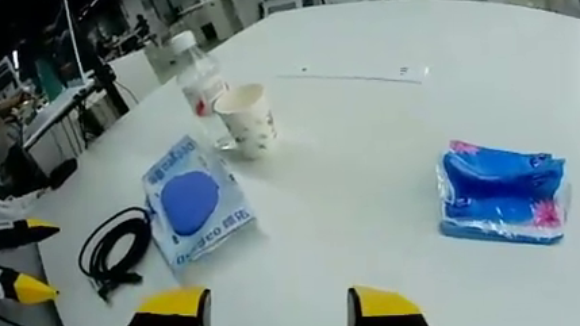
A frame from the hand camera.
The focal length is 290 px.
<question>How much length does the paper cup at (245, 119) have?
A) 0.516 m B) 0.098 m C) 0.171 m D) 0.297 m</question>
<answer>B)</answer>
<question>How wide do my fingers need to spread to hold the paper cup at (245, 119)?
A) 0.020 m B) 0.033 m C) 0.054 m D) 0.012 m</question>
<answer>C)</answer>
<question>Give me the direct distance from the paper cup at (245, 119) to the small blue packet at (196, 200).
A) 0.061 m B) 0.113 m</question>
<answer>B)</answer>
